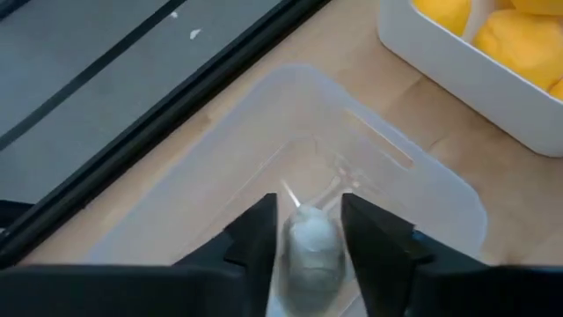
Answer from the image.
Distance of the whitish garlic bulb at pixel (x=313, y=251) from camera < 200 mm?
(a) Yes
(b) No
(a) Yes
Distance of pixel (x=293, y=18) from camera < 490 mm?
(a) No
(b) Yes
(b) Yes
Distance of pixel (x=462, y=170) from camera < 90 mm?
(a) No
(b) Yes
(a) No
